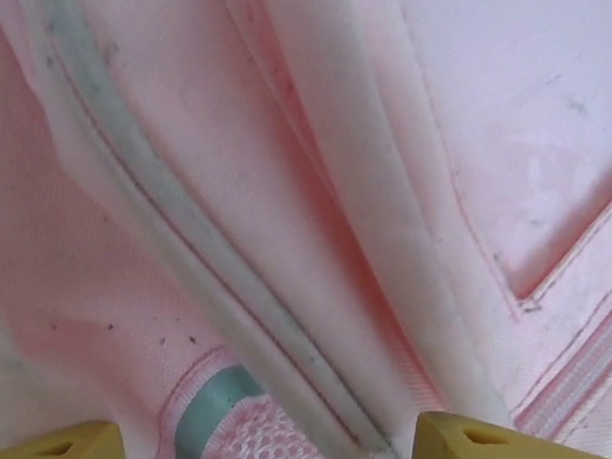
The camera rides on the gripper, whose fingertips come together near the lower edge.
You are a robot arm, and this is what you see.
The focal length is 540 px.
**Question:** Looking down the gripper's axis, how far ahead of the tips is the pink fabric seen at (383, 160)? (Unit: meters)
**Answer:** 0.030 meters

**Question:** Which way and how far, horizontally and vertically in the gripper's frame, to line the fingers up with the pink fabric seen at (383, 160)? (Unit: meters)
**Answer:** Right by 0.021 meters, up by 0.043 meters

